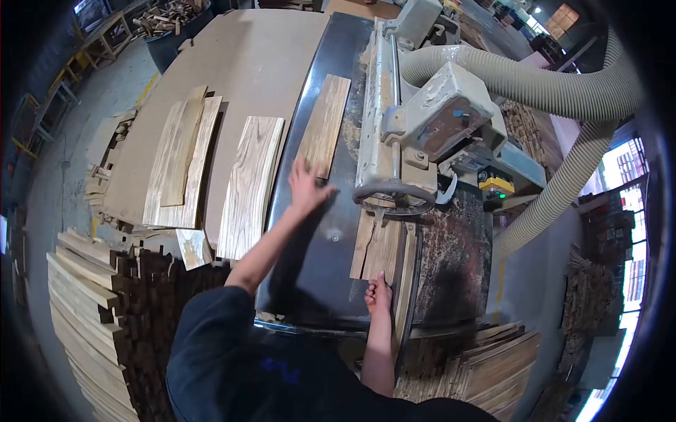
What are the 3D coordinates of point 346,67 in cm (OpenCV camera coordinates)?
(5.8, -64.4, 80.5)

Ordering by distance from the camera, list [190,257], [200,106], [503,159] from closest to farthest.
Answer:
[503,159] → [190,257] → [200,106]

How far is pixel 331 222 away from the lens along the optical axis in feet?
2.153

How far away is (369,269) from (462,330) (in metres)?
0.553

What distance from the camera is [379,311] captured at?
0.529 m

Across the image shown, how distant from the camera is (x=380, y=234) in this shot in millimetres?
654

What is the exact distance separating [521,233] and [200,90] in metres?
1.446

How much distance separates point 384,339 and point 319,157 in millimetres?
570

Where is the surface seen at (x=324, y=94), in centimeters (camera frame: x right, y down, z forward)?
(-3.4, -44.9, 74.2)

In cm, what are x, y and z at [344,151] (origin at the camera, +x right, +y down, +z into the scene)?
(3.6, -20.5, 71.3)

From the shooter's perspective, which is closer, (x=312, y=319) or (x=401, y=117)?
(x=401, y=117)

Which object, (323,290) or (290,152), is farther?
(290,152)

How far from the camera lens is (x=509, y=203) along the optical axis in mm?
779

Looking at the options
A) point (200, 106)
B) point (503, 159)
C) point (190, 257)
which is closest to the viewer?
point (503, 159)

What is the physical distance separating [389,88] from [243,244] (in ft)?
2.214

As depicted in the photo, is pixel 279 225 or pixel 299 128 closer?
pixel 279 225

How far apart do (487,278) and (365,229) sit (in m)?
0.603

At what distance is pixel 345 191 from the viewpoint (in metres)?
0.680

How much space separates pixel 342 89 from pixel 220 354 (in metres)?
0.882

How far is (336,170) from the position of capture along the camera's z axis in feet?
2.281

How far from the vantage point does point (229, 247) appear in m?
0.590

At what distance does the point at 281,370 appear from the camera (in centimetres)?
22.4

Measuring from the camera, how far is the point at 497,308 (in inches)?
63.43
